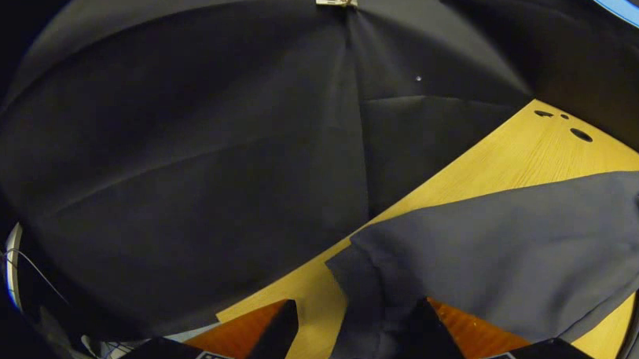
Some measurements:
Tell me how far into the scene the spot at pixel (x=422, y=315) sits, measured from the camera.
1) 9.6 inches
2) 2.6 inches
3) 5.0 inches
4) 1.3 inches
3) 5.0 inches
Tell me how far into the scene the spot at pixel (x=298, y=277) sits, measured from the camera.
1) 7.9 inches
2) 18.0 inches
3) 12.0 inches
4) 27.2 inches
1) 7.9 inches
What's the distance from my viewpoint to the spot at pixel (x=276, y=244)?
1) 45.9 inches
2) 24.3 inches
3) 12.9 inches
4) 86.8 inches
2) 24.3 inches
Is the spot at pixel (x=446, y=192) nearer to the point the photo was taken from than the spot at pixel (x=315, y=62)?
1) Yes
2) No
1) Yes
